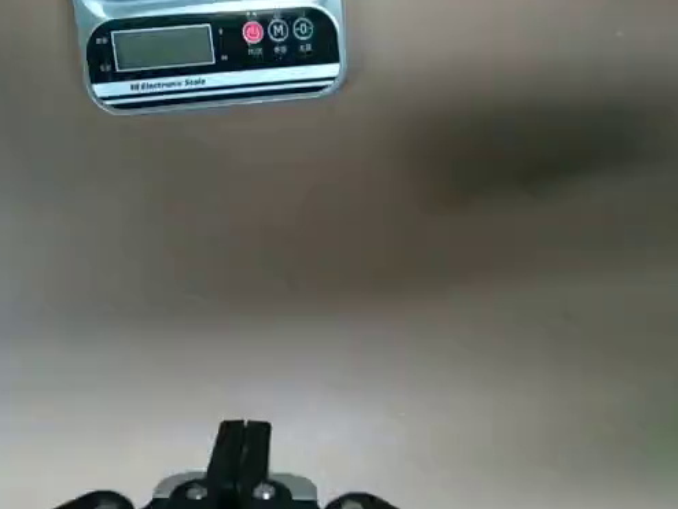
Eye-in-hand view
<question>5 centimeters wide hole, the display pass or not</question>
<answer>Yes.</answer>
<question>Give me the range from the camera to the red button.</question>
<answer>29.7 centimeters.</answer>
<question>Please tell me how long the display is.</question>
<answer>5.3 centimeters.</answer>
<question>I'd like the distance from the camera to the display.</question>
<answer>29.3 centimeters.</answer>
